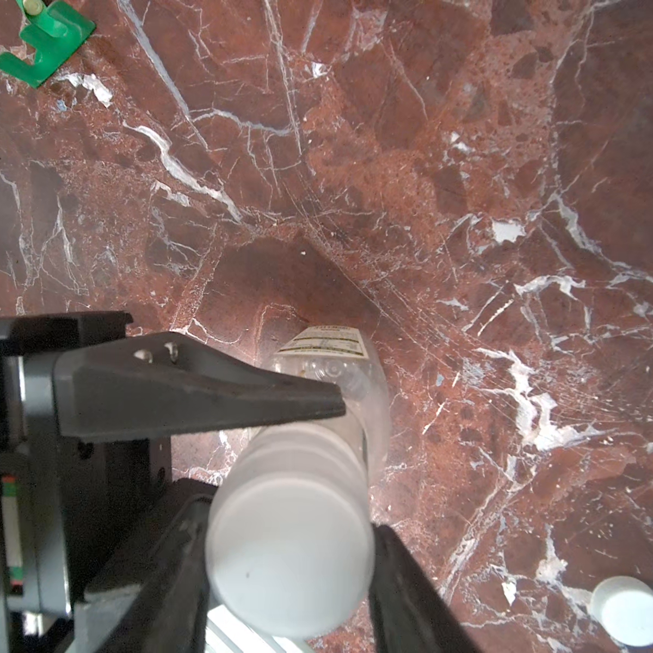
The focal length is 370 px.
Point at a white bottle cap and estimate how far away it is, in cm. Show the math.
Pixel: (284, 543)
Edges: (208, 530), (371, 530)
Size in the image = 371 - 208 = 163 px
True size ~ 3.7 cm
Depth = focal length * true size / size in the image = 370 * 3.7 / 163 = 8.4 cm
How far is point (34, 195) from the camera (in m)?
0.330
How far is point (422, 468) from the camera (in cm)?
28.1
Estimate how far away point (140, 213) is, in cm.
31.0
